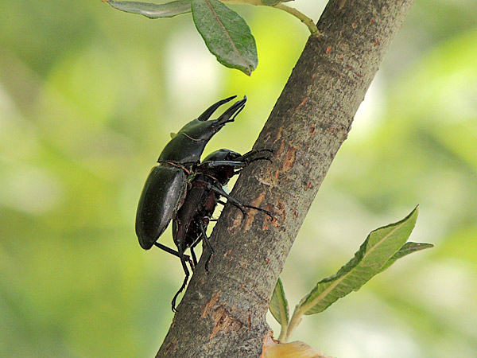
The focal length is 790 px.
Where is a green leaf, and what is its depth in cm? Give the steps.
Position in the image: (360, 266)
Edges: (303, 313), (417, 207)
Apparent span = sqrt((417 - 303)^2 + (313 - 207)^2) = 156 px
Actual span: about 4.6 cm
Depth = focal length * actual span / apparent span = 790 * 4.6 / 156 = 23.3 cm
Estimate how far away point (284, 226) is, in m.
0.213
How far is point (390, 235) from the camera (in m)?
0.225
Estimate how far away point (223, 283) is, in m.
0.209
